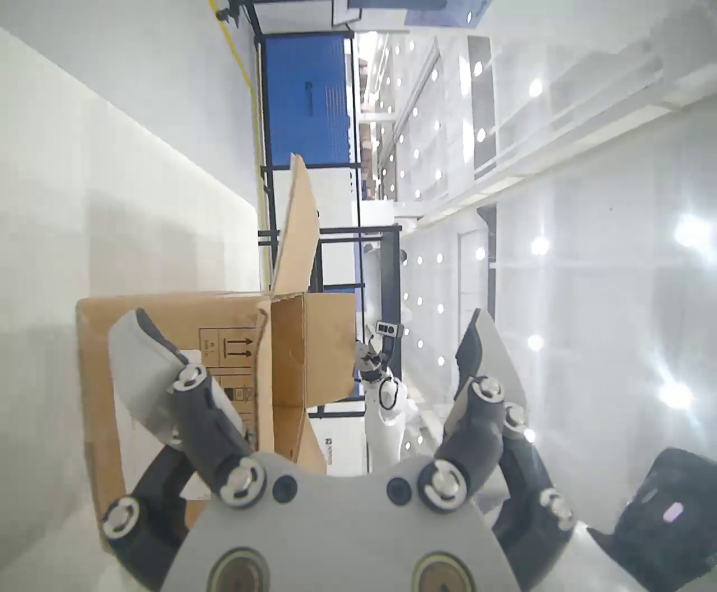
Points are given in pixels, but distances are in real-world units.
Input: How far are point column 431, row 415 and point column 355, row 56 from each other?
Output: Roughly 7.09m.
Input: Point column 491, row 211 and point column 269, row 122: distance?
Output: Roughly 4.62m.
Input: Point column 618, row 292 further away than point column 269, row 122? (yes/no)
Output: Yes.
